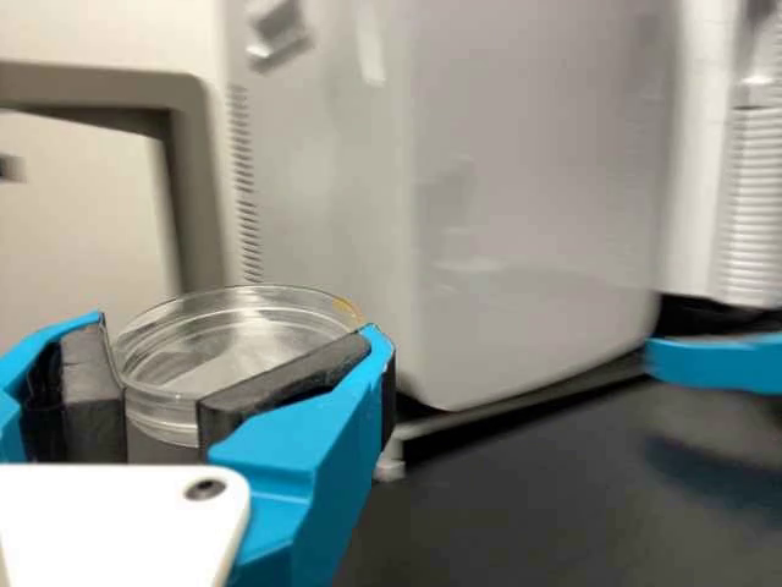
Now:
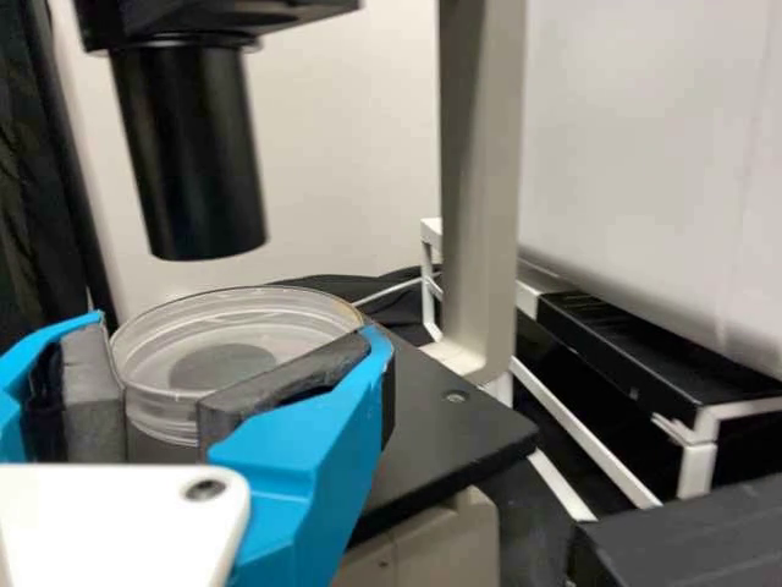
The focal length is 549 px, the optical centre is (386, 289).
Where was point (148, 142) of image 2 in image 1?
out of view
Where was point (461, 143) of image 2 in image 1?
[183, 241]
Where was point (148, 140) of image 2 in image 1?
out of view
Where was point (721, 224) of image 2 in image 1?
[379, 294]
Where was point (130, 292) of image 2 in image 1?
out of view
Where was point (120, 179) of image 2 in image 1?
out of view
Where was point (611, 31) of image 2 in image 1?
[308, 154]
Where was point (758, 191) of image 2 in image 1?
[390, 271]
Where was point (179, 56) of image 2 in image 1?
out of view
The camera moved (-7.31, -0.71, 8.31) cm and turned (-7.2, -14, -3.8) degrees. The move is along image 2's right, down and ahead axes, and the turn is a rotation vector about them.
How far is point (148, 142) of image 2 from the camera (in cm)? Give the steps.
In image 1: out of view, so can't triangulate
Depth ≈ 18.5 cm
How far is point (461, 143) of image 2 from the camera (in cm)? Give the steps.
In image 1: (183, 241)
Lens distortion: small
With the camera's turn undone = (183, 241) rotated by (7.2, 14, 3.8) degrees = (329, 166)
Shift in x = 329 - 461 = -132 px
Pixels from centre = 329 - 386 = -57 px
Depth = (focal length * move right - pixels from centre * move ahead) / shift = (549 * (-7.31) - (-57) * 8.31) / (-132) = (-4013.19 - (-473.67)) / (-132) = -3539.52 / (-132) = 26.8 cm
